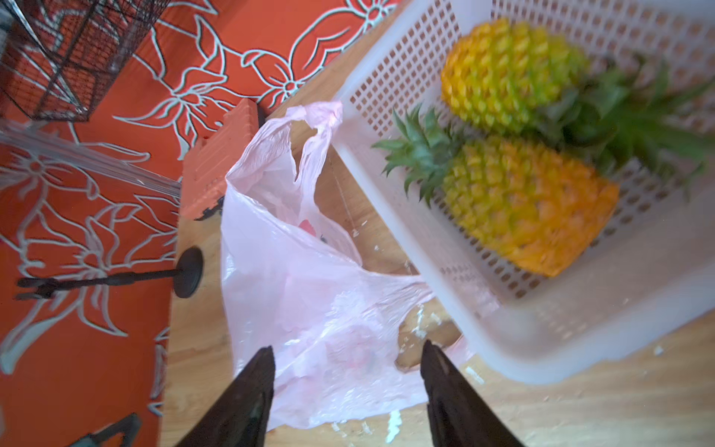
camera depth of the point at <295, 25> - 493 millimeters
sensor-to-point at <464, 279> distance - 246 millimeters
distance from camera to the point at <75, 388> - 501 millimeters
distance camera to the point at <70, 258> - 564 millimeters
